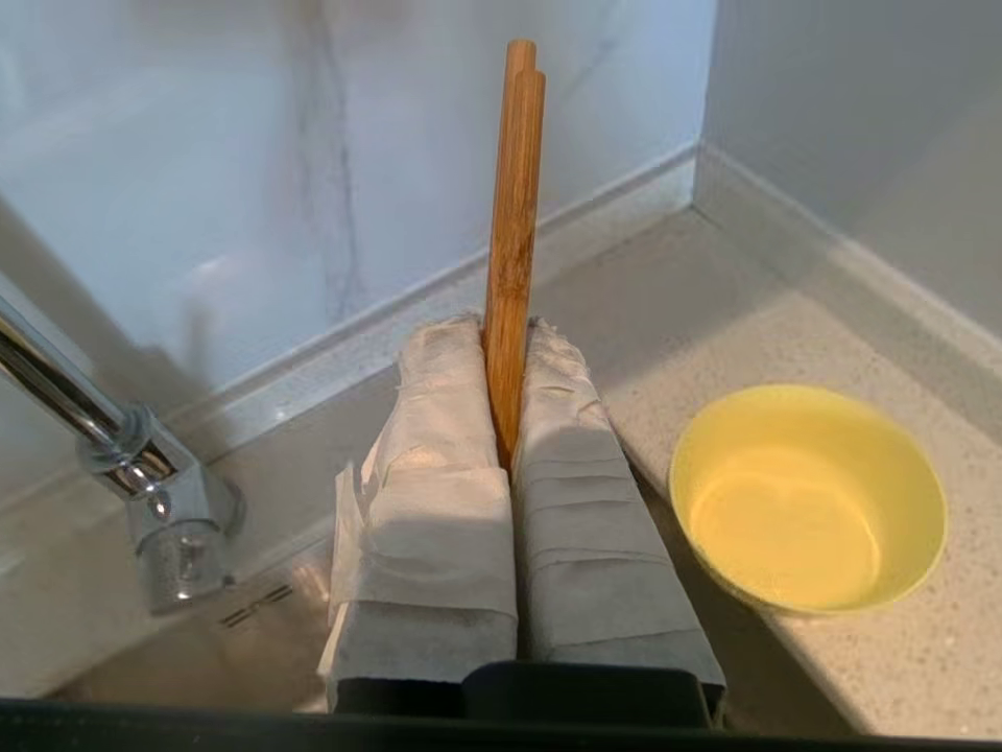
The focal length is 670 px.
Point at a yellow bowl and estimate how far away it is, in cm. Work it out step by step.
Pixel: (806, 500)
Edge pixels: (807, 385), (807, 614)
Size in the image = 614 - 385 = 229 px
Actual size: about 11.6 cm
Distance from the camera = focal length * actual size / size in the image = 670 * 11.6 / 229 = 33.9 cm
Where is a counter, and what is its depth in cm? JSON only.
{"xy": [958, 648], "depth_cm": 31.5}
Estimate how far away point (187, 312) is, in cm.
39.3
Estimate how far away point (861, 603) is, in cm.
31.9
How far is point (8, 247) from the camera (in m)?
0.322
